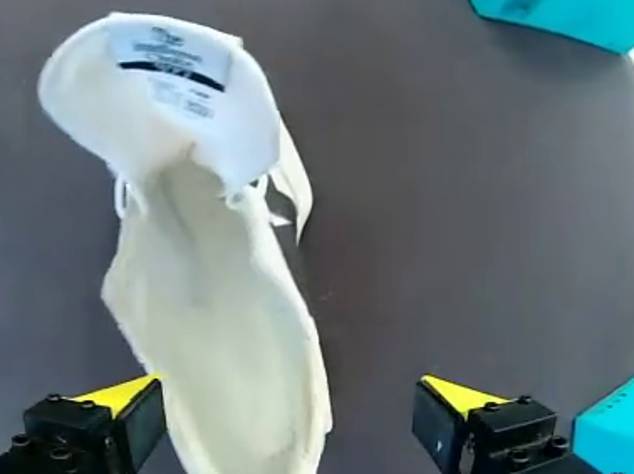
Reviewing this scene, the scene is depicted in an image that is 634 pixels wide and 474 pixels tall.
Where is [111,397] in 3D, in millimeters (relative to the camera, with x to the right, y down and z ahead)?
(-57, 45, 79)

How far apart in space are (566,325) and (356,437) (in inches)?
8.02

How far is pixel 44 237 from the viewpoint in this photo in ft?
0.731

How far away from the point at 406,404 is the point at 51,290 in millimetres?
283

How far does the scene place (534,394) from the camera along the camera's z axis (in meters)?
0.234

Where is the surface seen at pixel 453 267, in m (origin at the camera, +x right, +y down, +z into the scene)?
(0.101, 0.021, 0.246)

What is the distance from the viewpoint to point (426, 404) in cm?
9.5

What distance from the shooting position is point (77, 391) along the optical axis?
20.5cm

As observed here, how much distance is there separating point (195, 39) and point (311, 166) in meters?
0.174

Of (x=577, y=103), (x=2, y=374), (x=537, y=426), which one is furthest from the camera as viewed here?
(x=577, y=103)

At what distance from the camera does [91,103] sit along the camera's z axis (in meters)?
0.091

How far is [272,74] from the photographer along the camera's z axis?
261mm

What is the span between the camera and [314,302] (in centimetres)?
23.3

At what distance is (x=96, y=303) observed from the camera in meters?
0.219

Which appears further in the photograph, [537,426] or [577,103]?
[577,103]

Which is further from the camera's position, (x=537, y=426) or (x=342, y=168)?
(x=342, y=168)

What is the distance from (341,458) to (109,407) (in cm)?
19.6

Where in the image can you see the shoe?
(210, 310)
